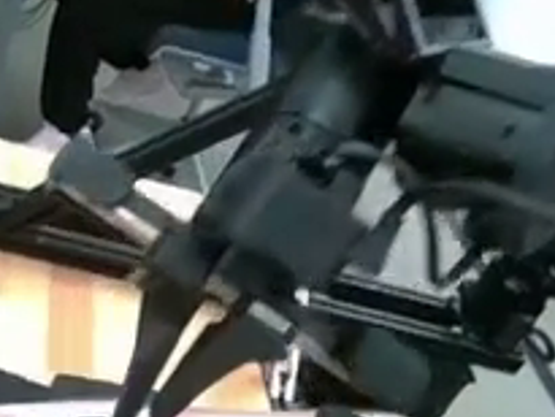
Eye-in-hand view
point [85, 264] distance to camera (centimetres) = 72.8
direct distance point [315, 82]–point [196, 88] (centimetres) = 208.0
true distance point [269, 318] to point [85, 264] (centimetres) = 38.7
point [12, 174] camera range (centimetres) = 79.7
